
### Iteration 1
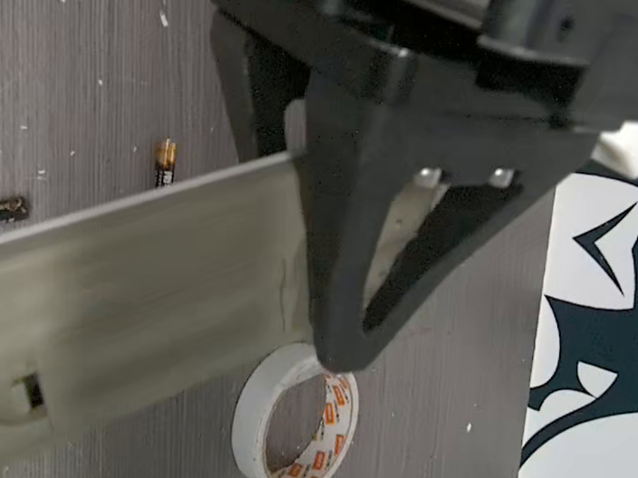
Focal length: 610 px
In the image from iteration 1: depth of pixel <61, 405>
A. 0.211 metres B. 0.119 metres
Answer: B. 0.119 metres

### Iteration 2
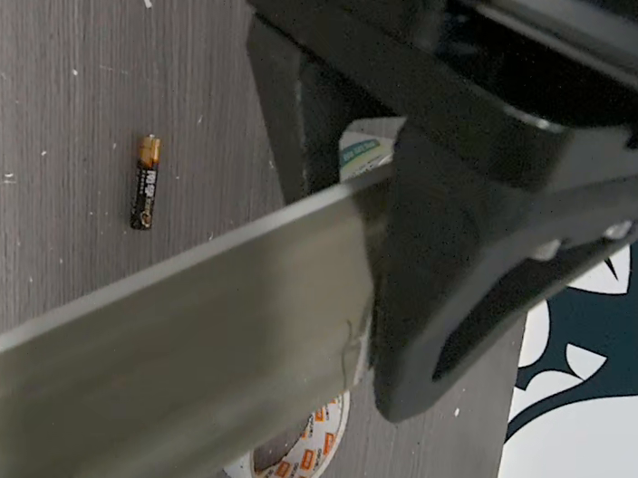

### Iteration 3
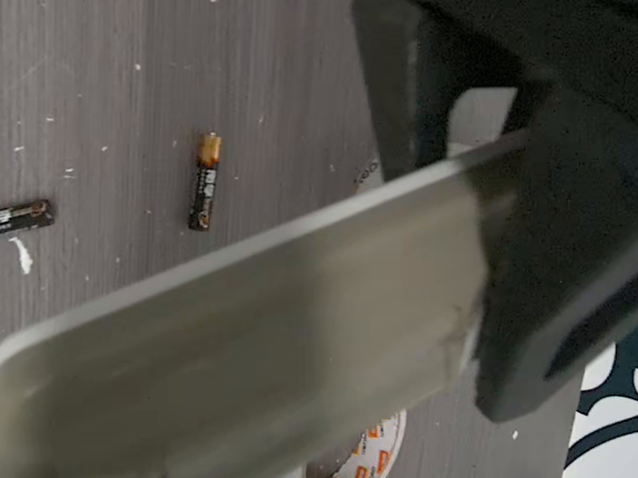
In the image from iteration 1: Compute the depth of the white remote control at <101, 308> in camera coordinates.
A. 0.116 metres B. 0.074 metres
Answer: A. 0.116 metres

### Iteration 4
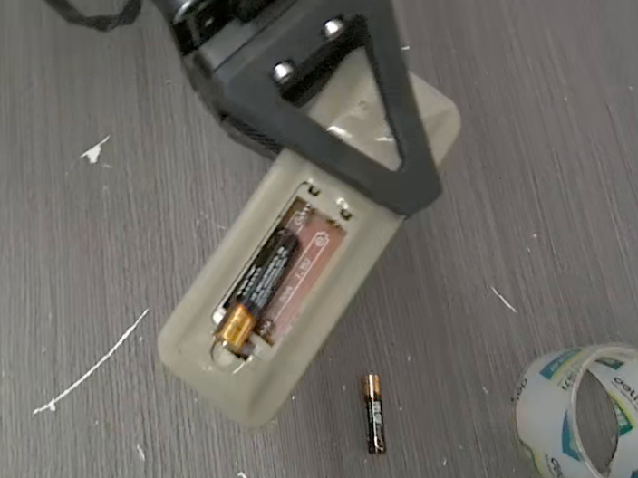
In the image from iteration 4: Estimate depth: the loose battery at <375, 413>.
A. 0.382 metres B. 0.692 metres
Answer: A. 0.382 metres
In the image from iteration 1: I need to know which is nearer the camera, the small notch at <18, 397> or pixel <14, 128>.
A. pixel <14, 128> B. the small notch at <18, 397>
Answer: B. the small notch at <18, 397>
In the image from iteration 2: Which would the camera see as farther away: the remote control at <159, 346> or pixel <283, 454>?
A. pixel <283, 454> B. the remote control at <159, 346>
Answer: A. pixel <283, 454>
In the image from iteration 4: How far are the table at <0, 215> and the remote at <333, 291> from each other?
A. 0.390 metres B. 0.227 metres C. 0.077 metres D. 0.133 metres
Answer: B. 0.227 metres
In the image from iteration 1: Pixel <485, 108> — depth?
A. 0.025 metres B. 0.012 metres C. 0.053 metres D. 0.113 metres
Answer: D. 0.113 metres
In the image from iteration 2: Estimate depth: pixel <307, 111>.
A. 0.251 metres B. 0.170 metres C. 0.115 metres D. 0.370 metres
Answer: C. 0.115 metres
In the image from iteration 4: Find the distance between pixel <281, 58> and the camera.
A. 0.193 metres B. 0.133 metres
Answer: A. 0.193 metres
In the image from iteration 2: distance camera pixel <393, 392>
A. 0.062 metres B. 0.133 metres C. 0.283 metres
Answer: B. 0.133 metres
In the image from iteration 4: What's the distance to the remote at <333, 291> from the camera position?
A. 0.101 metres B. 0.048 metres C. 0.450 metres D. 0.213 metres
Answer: D. 0.213 metres
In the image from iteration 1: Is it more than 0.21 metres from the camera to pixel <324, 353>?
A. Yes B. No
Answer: B. No
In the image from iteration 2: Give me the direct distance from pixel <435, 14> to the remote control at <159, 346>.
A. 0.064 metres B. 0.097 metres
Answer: A. 0.064 metres
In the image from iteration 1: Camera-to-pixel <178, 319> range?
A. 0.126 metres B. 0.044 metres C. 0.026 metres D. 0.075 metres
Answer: A. 0.126 metres
